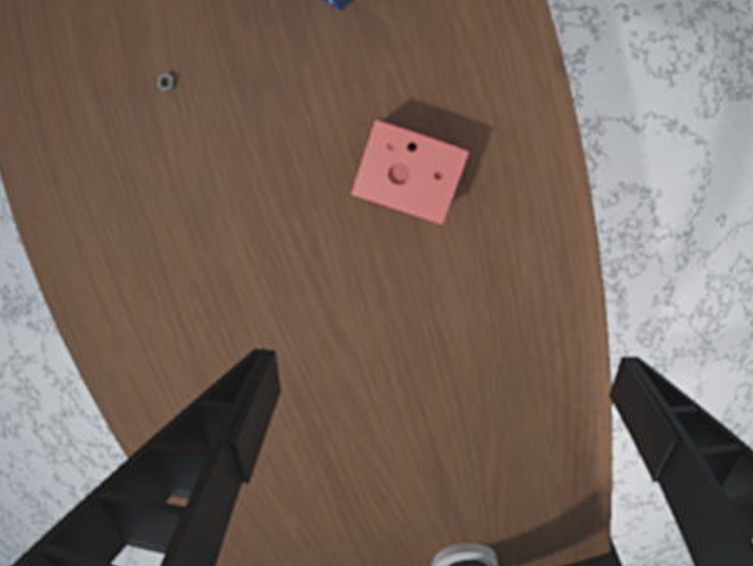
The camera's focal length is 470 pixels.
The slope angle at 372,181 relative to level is 0 degrees.
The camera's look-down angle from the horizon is 71 degrees.
